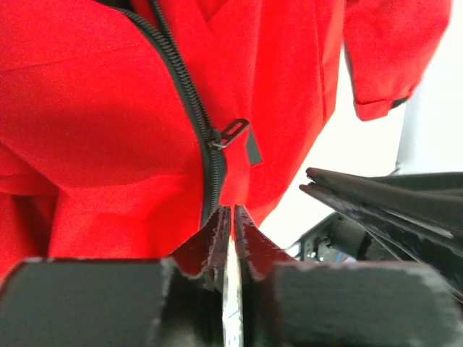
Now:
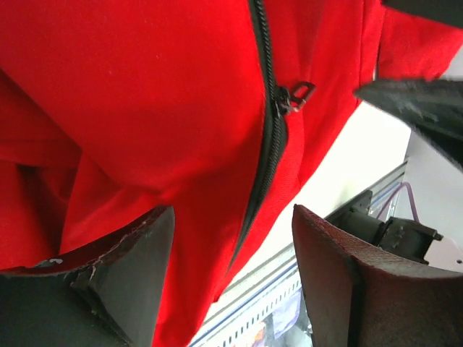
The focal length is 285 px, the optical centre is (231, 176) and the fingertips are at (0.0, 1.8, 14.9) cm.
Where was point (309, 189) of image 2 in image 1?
[290, 201]
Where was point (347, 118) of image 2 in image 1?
[318, 132]
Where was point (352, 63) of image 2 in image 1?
[313, 89]
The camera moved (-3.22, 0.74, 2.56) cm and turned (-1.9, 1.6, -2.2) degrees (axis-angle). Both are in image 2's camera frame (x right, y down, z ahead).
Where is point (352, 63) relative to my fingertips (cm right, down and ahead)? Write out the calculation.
In image 1: (313, 89)
Lens distortion: small
Corrected for the turn = (313, 89) rotated by (1.9, -1.6, 2.2) degrees = (309, 82)
Shift in x = 309 - 352 = -43 px
Pixels from centre = 309 - 231 = 78 px
Depth = (focal length * move right - pixels from centre * move ahead) / shift = (285 * (-3.22) - 78 * 2.56) / (-43) = (-917.7 - 199.68) / (-43) = -1117.38 / (-43) = 26.0 cm
Right of the camera ~ 11.2 cm
Down from the camera ~ -10.4 cm
From the fingertips = (right, down, depth) - fingertips = (11.2, -10.4, 26.0) - (0.0, 1.8, 14.9) = (11.2, -12.2, 11.1) cm
Is that point where the fingertips would close? no
